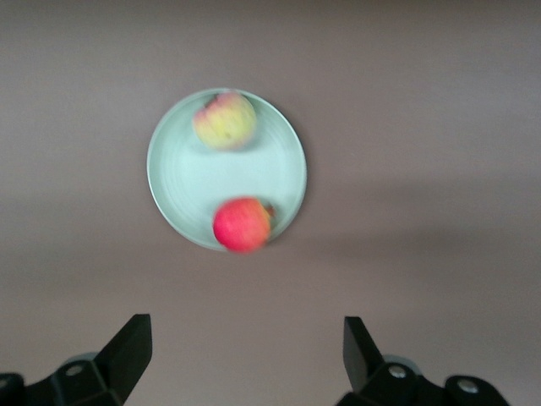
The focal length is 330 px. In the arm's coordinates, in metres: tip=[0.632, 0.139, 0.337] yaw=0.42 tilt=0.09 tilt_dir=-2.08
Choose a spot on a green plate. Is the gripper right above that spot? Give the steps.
Green plate: pixel (177, 161)
Where the gripper would land: (279, 207)
Gap right in the image ≈ -0.150 m
Gap up in the image ≈ 0.069 m
Image right, in the arm's axes = (cos(yaw), sin(yaw)) = (cos(0.42), sin(0.42)) = (0.913, 0.408)
Image up, in the arm's axes = (-sin(yaw), cos(yaw)) = (-0.408, 0.913)
Move = gap right × image right + gap up × image up = -0.150 × (0.913, 0.408) + 0.069 × (-0.408, 0.913) = (-0.165, 0.002) m
Goal = tip + move = (0.632, 0.139) + (-0.165, 0.002) = (0.467, 0.141) m
Distance to move = √((-0.165)² + 0.002²) = 0.165 m
Lined up (within 0.02 m)? 0.165 ≥ 0.02, so no
